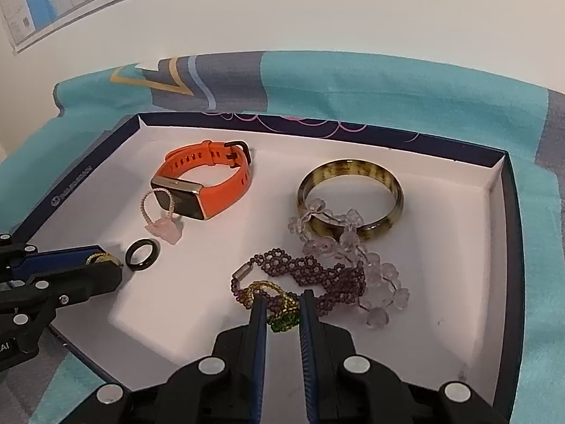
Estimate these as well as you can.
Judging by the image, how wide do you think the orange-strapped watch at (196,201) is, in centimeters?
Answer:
5.2 centimeters
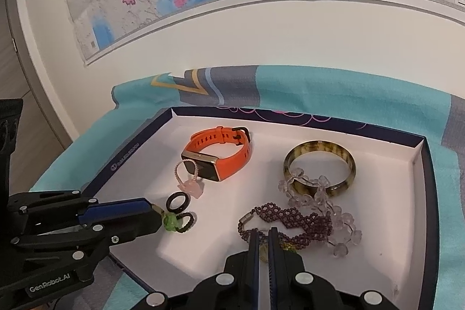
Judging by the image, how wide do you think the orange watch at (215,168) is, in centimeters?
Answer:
6.4 centimeters
